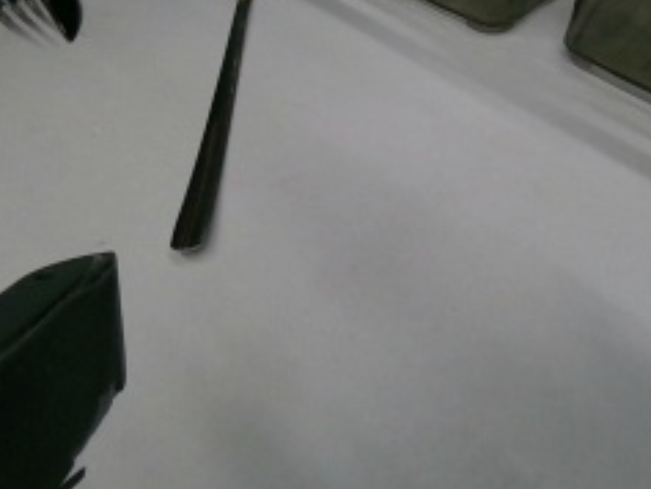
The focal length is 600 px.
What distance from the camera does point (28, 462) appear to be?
0.215ft

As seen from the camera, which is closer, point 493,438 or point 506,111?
point 493,438

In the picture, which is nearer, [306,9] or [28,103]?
[28,103]

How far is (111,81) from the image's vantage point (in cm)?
21.8

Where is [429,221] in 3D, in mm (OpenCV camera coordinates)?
(30, -7, 168)

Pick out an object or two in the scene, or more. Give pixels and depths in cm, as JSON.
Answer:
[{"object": "spoon", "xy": [221, 92], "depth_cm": 20.9}]

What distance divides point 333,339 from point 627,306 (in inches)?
2.91

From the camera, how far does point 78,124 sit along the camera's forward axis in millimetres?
205

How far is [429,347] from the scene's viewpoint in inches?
5.71

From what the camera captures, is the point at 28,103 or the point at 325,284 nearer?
the point at 325,284

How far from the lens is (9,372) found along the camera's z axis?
0.203ft

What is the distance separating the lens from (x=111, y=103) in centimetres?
21.0

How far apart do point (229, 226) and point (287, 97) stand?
5.7 centimetres

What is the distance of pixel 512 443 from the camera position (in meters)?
0.130

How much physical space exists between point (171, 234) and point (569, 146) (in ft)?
0.401

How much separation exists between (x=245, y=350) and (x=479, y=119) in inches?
4.12

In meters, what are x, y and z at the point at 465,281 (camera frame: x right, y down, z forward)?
(0.037, 0.010, 0.155)

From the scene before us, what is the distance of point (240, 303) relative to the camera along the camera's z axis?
157mm
